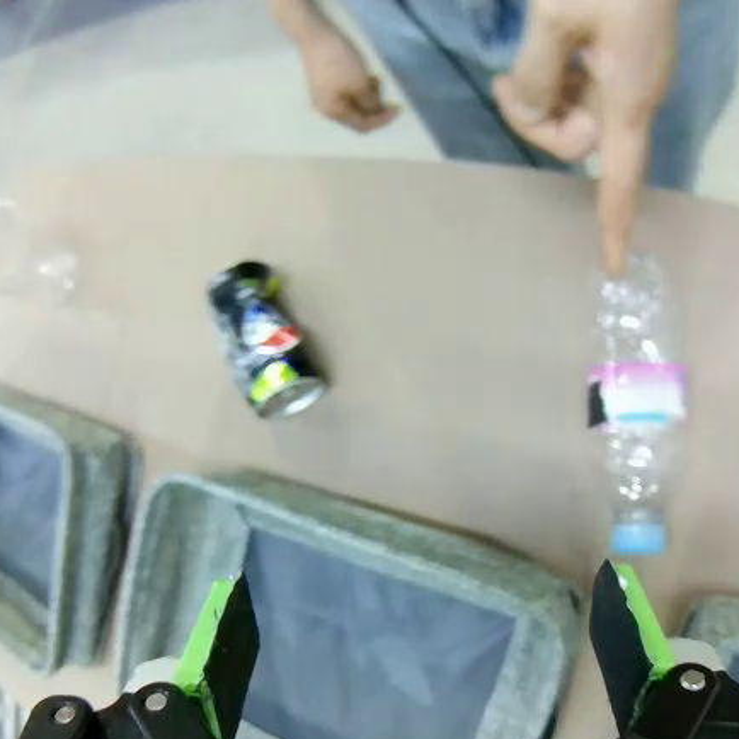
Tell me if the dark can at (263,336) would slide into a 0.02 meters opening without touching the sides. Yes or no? No
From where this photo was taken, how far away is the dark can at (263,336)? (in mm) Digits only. 419
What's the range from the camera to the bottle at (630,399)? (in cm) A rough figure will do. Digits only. 31
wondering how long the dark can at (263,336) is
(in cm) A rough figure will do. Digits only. 12
